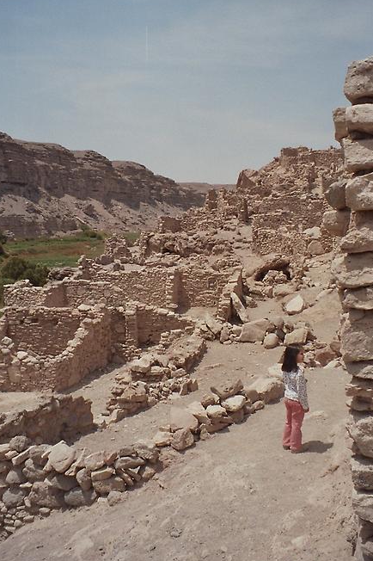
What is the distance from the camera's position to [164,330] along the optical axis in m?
12.9

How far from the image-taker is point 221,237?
75.2ft

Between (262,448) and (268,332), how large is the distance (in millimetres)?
5389

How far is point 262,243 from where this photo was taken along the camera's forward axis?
19.5 m

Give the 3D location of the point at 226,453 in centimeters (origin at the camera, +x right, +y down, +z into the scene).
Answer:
(49, 212, 647)

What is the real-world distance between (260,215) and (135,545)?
16974 mm

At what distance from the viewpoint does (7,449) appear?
249 inches

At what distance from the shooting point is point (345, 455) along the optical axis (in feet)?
18.6

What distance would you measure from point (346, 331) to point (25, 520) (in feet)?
15.0

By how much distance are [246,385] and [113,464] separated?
3.67 metres

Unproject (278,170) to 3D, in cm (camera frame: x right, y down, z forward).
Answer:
(589, -705, 3351)

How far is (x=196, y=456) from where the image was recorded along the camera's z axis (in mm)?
6515

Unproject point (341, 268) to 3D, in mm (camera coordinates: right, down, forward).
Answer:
(1118, -84, 3762)

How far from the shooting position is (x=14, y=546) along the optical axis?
5822 mm

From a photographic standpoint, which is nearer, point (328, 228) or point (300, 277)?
point (328, 228)

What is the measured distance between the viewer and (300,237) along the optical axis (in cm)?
1812

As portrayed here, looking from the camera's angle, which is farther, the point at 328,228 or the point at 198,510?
the point at 198,510

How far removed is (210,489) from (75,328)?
7.17 meters

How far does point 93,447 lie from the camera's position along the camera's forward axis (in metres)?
7.63

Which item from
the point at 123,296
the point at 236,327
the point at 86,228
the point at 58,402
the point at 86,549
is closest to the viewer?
the point at 86,549

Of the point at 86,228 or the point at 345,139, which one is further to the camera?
the point at 86,228

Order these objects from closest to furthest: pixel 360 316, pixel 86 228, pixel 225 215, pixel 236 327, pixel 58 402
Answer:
pixel 360 316 → pixel 58 402 → pixel 236 327 → pixel 225 215 → pixel 86 228

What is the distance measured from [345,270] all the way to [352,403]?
37.9 inches
